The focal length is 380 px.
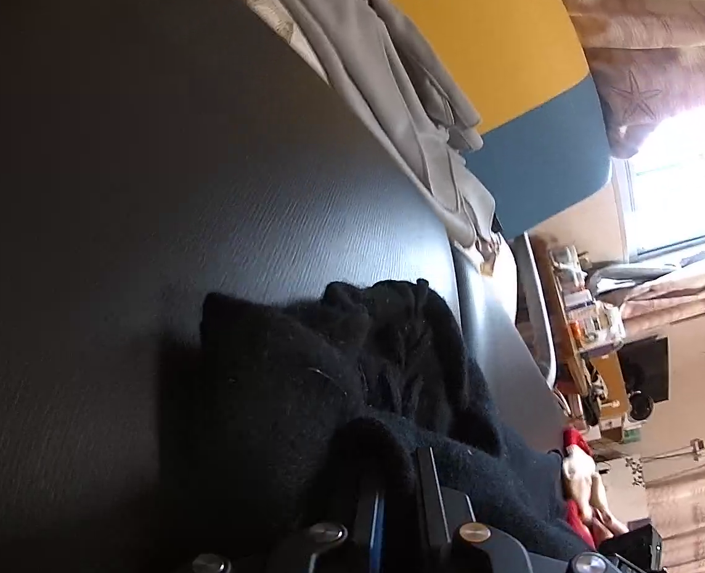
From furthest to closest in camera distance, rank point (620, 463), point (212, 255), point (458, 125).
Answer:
point (620, 463), point (458, 125), point (212, 255)

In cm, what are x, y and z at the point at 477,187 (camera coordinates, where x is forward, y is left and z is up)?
(74.8, -25.3, 21.4)

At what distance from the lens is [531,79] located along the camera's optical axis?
69.1 centimetres

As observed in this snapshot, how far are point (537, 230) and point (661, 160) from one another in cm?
65.6

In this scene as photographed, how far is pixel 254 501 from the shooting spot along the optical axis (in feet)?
0.297

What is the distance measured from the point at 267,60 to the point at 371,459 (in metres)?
0.209

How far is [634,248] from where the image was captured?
1484mm

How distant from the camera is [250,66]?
0.170 m

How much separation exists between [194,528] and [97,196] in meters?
0.094

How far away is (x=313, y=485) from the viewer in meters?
0.100

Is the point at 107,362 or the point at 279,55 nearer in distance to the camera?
the point at 107,362

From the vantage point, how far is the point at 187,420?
0.092 m

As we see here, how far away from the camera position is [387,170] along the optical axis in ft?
0.881

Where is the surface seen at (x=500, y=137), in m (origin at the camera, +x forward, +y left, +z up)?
(0.795, -0.332, 0.364)

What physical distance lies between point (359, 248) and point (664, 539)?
11.490 ft

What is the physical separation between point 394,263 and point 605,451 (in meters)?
3.319

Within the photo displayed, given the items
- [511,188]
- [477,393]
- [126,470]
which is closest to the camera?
[126,470]

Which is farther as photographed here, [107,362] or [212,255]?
[212,255]

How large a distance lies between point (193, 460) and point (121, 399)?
0.087 ft

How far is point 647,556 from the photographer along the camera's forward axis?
224 millimetres

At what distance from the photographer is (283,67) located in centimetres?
19.9

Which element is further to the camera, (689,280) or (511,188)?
(689,280)

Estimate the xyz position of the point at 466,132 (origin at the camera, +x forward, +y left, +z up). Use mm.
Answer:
(726, -225, 331)
